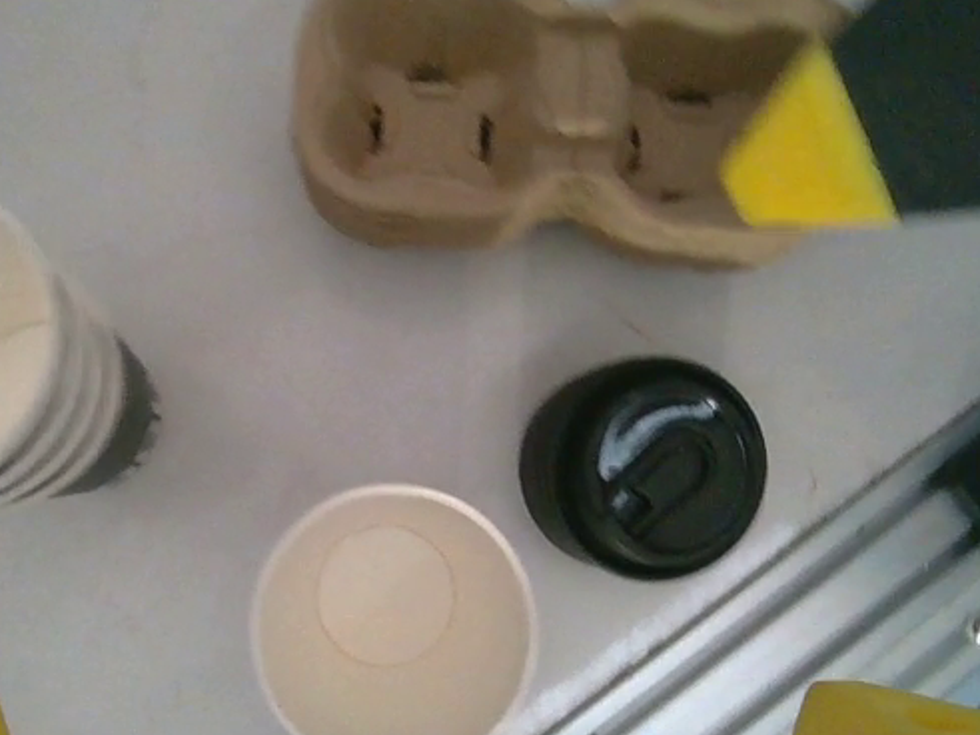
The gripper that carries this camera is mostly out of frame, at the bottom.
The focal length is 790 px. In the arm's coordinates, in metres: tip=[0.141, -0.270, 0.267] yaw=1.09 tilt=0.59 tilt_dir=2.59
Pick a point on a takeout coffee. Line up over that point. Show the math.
Takeout coffee: at (390, 632)
Going straight down, the gripper lands at: (372, 594)
Offset right in the image ~ 0.007 m
Offset up in the image ~ -0.016 m
Image right, in the arm's axes = (cos(yaw), sin(yaw)) = (cos(1.09), sin(1.09)) = (0.462, 0.887)
Image up, in the arm's axes = (-sin(yaw), cos(yaw)) = (-0.887, 0.462)
Move = offset right * image right + offset up * image up = 0.007 * (0.462, 0.887) + (-0.016) * (-0.887, 0.462) = (0.017, -0.001) m
New position = tip + move = (0.141, -0.270) + (0.017, -0.001) = (0.158, -0.271) m
Length of the move = sqrt(0.017**2 + (-0.001)**2) = 0.017 m
Lined up to begin with (within 0.02 m)? 0.017 < 0.02, so yes
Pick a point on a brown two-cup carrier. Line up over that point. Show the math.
Brown two-cup carrier: at (545, 122)
Going straight down, the gripper lands at: (372, 594)
Offset right in the image ~ 0.066 m
Offset up in the image ~ 0.174 m
Image right, in the arm's axes = (cos(yaw), sin(yaw)) = (cos(1.09), sin(1.09)) = (0.462, 0.887)
Image up, in the arm's axes = (-sin(yaw), cos(yaw)) = (-0.887, 0.462)
Move = offset right * image right + offset up * image up = 0.066 * (0.462, 0.887) + 0.174 * (-0.887, 0.462) = (-0.124, 0.139) m
New position = tip + move = (0.141, -0.270) + (-0.124, 0.139) = (0.017, -0.131) m
Length of the move = sqrt((-0.124)**2 + 0.139**2) = 0.186 m
Lined up to begin with (within 0.02 m)? 0.186 >= 0.02, so no
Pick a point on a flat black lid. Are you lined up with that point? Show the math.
Flat black lid: at (645, 466)
Going straight down, the gripper lands at: (372, 594)
Offset right in the image ~ 0.103 m
Offset up in the image ~ 0.048 m
Image right, in the arm's axes = (cos(yaw), sin(yaw)) = (cos(1.09), sin(1.09)) = (0.462, 0.887)
Image up, in the arm's axes = (-sin(yaw), cos(yaw)) = (-0.887, 0.462)
Move = offset right * image right + offset up * image up = 0.103 * (0.462, 0.887) + 0.048 * (-0.887, 0.462) = (0.005, 0.114) m
New position = tip + move = (0.141, -0.270) + (0.005, 0.114) = (0.146, -0.156) m
Length of the move = sqrt(0.005**2 + 0.114**2) = 0.114 m
Lined up (within 0.02 m)? 0.114 >= 0.02, so no
